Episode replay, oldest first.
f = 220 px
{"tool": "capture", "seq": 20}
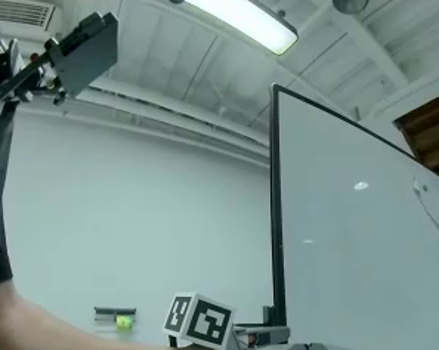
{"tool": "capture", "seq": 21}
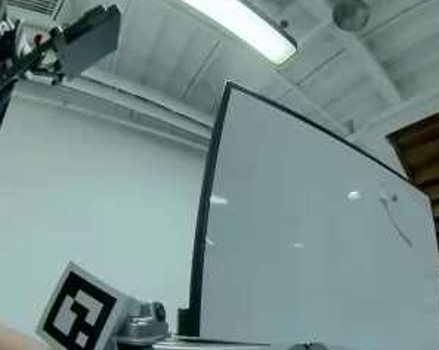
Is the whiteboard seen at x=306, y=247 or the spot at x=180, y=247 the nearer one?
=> The nearer one is the whiteboard seen at x=306, y=247.
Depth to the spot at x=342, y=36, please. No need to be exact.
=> That's 1.3 meters.
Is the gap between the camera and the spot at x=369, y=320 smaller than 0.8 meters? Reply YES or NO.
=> YES
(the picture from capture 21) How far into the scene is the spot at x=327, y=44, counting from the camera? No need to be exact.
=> Roughly 1.5 meters.
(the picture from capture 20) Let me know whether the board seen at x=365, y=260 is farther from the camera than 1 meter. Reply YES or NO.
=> NO
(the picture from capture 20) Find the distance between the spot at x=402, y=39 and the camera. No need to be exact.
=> About 1.3 meters from the camera.
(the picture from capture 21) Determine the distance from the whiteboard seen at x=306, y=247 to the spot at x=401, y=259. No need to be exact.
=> 0.5 meters or so.
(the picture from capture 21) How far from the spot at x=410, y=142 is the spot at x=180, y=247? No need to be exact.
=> About 2.5 meters, straight-line.
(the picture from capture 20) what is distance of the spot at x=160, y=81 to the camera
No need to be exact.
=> 2.1 meters or so.
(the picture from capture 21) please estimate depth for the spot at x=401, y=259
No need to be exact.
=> Maybe 0.6 meters.
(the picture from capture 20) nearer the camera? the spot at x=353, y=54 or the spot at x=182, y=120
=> That would be the spot at x=353, y=54.
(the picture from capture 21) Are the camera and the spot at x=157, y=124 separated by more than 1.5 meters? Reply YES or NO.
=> YES
